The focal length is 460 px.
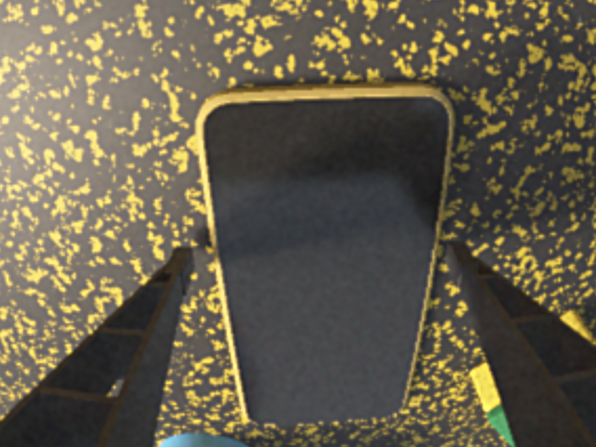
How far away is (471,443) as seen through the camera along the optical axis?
239 millimetres

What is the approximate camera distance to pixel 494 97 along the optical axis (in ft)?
0.424

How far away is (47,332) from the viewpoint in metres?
0.177

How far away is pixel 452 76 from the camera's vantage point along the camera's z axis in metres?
0.125

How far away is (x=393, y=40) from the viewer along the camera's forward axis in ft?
0.392

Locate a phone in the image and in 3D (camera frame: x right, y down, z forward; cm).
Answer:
[324, 240], at (0.8, 0.5, 14.4)

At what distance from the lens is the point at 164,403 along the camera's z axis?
20.3 cm
